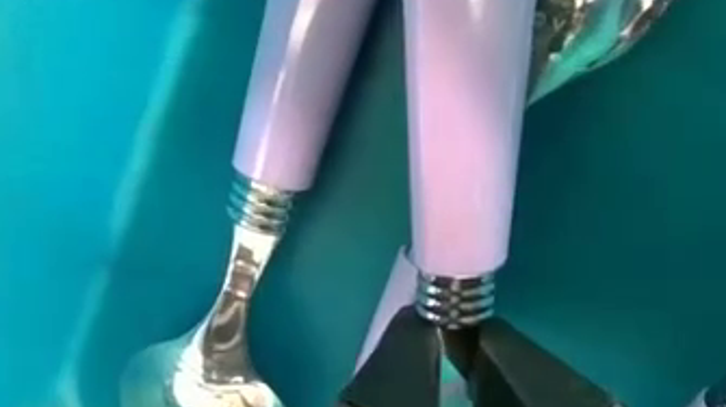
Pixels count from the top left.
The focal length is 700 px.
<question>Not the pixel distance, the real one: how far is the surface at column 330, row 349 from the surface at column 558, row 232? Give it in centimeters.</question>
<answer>Approx. 4.6 cm.</answer>
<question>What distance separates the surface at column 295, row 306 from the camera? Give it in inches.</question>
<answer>Approx. 4.9 in.</answer>
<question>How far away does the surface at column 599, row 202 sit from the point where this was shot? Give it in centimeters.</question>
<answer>Approx. 10.5 cm.</answer>
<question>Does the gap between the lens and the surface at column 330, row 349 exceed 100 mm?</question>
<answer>Yes.</answer>
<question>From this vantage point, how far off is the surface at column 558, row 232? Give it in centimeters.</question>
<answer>Approx. 10.9 cm.</answer>
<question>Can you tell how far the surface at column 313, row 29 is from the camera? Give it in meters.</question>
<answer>Approx. 0.103 m.</answer>
